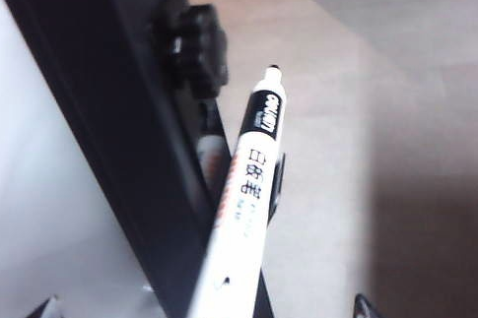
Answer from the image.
[request] How far are the fingers' ends from the marker pen at (243, 207)? Answer in a sentence.
[reply] It measures 3.7 cm.
